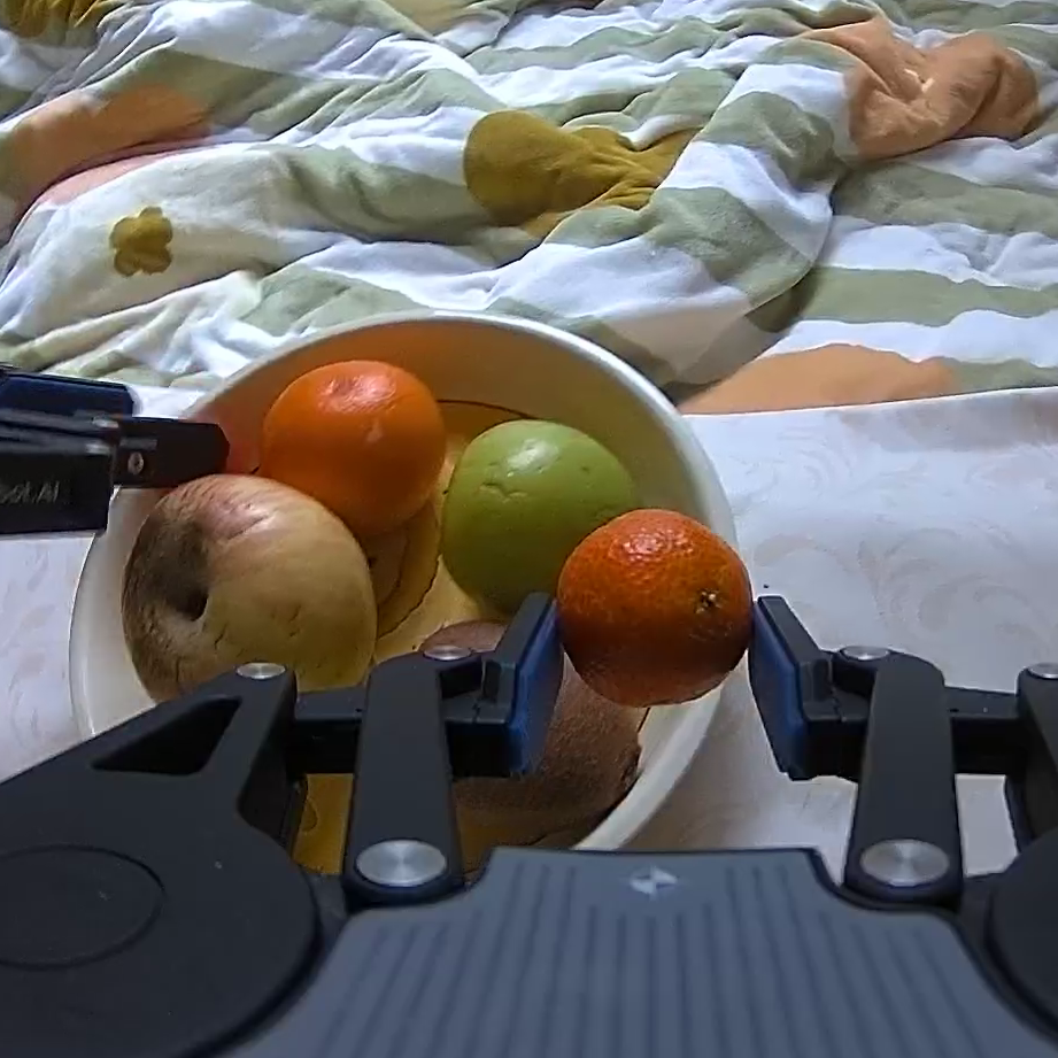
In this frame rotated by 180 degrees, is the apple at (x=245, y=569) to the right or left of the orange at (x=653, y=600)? right
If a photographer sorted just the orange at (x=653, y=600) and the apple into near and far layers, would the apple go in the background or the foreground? the background
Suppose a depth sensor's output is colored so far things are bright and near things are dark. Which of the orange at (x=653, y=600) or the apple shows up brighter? the apple
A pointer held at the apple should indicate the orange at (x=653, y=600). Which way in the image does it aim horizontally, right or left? right
